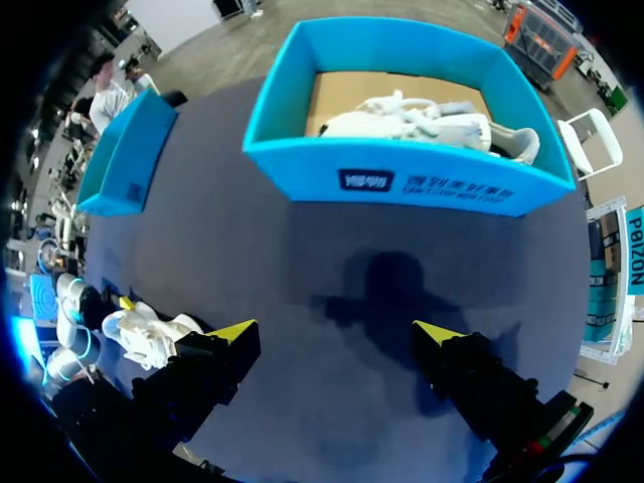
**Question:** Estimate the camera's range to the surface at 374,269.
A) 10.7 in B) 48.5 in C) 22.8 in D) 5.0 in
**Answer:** A

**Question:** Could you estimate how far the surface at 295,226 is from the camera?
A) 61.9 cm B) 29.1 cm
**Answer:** B

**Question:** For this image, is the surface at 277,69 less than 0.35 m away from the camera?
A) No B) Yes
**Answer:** B

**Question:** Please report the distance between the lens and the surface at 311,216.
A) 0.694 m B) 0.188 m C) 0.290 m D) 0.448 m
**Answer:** C

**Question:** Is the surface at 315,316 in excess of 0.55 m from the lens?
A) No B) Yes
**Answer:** A

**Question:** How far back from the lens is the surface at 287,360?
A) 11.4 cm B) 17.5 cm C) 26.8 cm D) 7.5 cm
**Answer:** C

